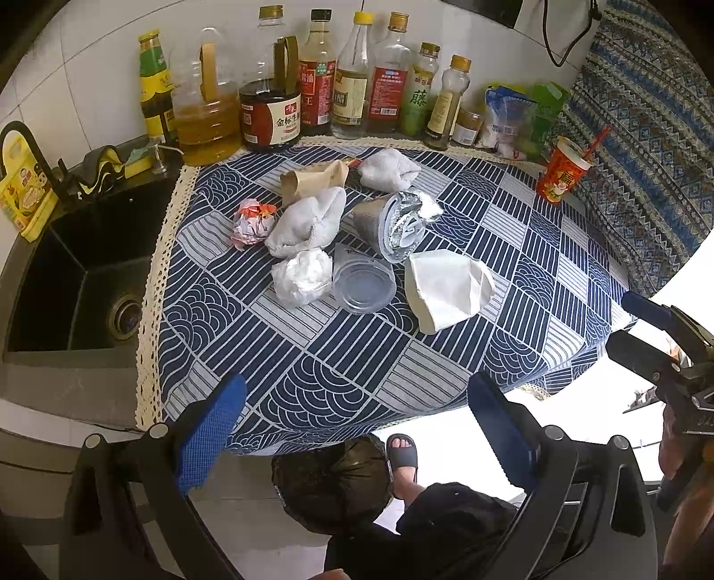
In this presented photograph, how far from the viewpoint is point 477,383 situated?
0.10 m

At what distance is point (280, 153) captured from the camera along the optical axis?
0.40 meters

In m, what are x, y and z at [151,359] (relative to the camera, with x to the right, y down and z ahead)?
(-0.209, 0.062, 0.215)

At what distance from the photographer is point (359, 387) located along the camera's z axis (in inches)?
9.37

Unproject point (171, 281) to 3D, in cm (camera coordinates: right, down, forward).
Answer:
(-21.4, -1.9, 26.1)

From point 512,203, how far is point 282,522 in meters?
1.21

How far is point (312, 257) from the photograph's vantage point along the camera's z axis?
0.25m

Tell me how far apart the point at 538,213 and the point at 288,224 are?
44.6 cm

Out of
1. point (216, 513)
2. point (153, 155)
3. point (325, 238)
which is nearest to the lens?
point (325, 238)

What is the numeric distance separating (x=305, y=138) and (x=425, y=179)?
226 millimetres

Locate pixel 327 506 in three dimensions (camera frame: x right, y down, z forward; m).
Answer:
(-0.067, 0.449, 0.468)

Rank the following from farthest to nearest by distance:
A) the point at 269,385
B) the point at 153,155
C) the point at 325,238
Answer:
the point at 153,155, the point at 325,238, the point at 269,385

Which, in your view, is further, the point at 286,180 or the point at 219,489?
the point at 219,489

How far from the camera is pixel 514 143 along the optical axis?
1.585ft

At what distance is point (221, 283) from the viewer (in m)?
0.27

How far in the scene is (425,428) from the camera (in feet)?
3.27

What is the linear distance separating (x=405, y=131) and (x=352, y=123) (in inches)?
4.96

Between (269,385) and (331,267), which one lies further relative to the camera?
(331,267)

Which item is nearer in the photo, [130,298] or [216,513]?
[130,298]

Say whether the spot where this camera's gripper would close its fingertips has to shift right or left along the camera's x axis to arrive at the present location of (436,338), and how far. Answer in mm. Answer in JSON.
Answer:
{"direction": "right", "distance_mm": 80}

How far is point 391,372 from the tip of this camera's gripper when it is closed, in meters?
0.13

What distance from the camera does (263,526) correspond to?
73.2 centimetres

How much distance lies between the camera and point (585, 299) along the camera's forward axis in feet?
1.10

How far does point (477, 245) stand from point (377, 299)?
18.7 centimetres

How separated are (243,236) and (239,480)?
99.3cm

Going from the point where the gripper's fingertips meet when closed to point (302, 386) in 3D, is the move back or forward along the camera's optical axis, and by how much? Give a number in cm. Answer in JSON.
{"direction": "forward", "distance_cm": 10.1}

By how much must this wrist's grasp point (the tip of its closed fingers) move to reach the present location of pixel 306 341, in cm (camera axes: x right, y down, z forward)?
(-4.9, 0.6, 12.4)
